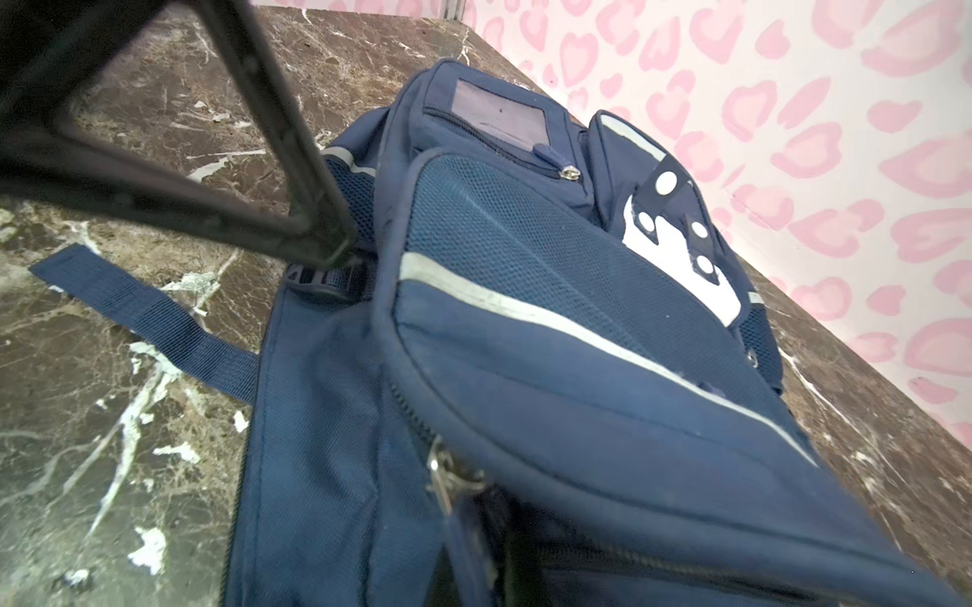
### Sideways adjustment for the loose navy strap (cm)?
19.5 centimetres to the left

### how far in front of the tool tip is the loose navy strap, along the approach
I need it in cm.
11.5 centimetres

